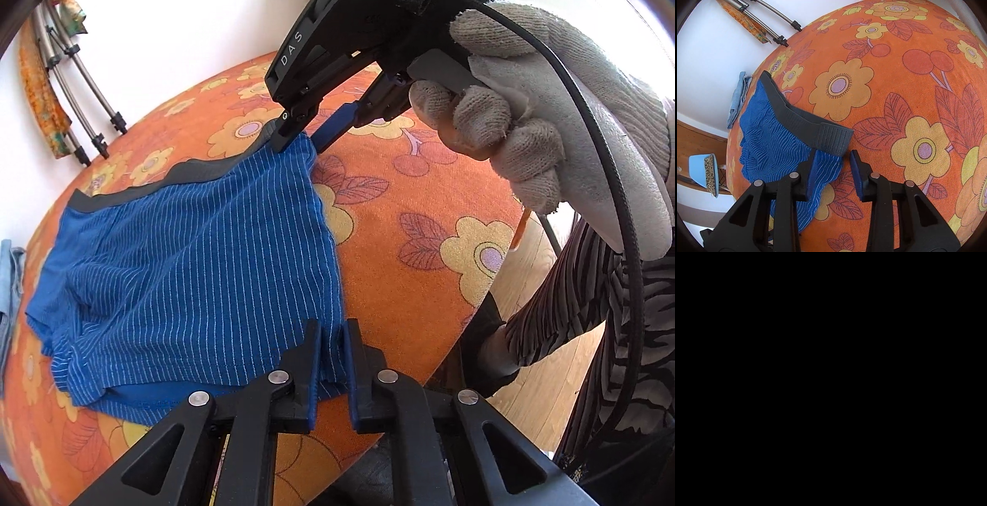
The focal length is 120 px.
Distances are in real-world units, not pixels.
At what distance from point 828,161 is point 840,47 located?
0.659ft

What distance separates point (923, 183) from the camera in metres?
0.081

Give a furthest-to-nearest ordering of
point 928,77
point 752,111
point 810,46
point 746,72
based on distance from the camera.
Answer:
point 746,72, point 752,111, point 810,46, point 928,77

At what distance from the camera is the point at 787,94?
232mm

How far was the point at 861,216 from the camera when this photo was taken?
9.9cm

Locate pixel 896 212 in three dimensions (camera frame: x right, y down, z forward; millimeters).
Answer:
(66, 93, 84)

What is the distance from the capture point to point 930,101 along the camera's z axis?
0.099 meters

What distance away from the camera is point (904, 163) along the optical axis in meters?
0.098

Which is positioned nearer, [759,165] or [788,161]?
[788,161]

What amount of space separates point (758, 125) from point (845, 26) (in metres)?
0.315

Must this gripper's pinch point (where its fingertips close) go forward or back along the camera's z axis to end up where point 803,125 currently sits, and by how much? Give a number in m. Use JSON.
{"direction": "forward", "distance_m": 0.038}

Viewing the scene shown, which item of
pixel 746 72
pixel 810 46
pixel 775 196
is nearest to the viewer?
pixel 775 196

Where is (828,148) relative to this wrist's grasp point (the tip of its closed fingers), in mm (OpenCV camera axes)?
(-5, -11, -16)

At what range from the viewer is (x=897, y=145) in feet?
0.353

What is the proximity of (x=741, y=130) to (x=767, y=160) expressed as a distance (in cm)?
27.7

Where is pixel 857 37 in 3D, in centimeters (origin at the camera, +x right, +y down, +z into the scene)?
(4.7, -16.5, 18.6)

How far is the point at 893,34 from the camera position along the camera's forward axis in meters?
0.148

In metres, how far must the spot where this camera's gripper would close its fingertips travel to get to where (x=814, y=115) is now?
0.069

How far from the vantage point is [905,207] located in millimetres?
49

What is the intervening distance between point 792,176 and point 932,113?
144 mm

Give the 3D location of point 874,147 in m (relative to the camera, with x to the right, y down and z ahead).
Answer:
(0.044, 0.026, 0.120)

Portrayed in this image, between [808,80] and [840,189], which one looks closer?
[840,189]

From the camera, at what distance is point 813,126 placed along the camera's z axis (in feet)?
0.511

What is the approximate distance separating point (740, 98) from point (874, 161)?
59.2 cm

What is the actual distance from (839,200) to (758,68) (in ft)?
2.111

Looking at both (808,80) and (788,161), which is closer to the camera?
(788,161)

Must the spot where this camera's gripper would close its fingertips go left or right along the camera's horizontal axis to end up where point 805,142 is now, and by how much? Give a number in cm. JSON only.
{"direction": "left", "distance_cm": 3.5}
